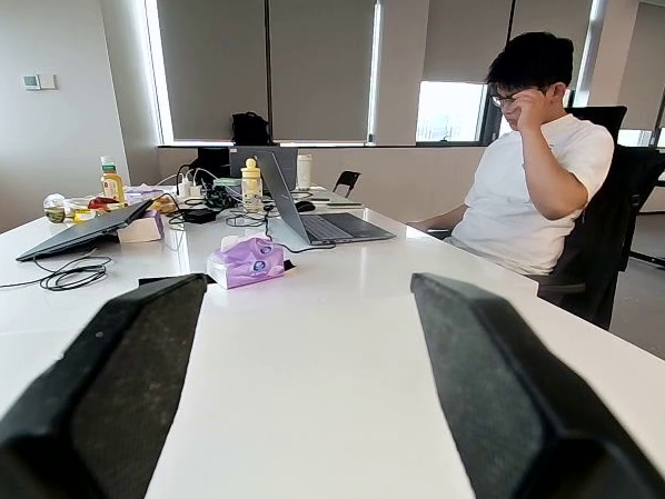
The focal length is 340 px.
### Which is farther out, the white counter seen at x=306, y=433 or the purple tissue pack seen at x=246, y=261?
the purple tissue pack

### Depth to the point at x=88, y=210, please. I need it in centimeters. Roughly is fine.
101cm

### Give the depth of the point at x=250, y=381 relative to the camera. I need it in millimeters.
355mm

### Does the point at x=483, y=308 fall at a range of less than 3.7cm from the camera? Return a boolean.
false

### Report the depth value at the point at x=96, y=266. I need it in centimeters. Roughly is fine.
66cm

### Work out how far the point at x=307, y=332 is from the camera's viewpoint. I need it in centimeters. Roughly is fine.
45cm

